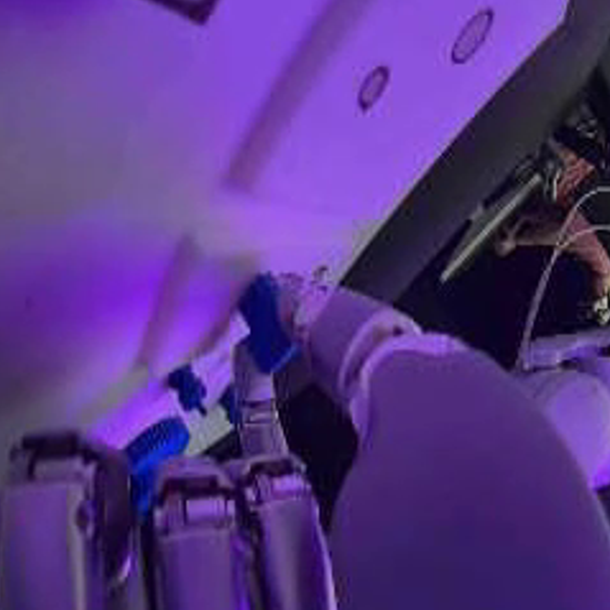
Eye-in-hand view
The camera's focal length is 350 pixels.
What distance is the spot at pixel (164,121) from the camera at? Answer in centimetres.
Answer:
7.2 cm
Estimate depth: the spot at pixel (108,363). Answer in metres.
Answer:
0.107 m
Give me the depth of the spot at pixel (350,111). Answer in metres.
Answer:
0.107 m
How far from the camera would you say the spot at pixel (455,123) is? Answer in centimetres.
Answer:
17.9 cm
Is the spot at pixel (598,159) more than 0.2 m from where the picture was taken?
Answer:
Yes
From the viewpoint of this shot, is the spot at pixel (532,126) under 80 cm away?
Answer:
Yes
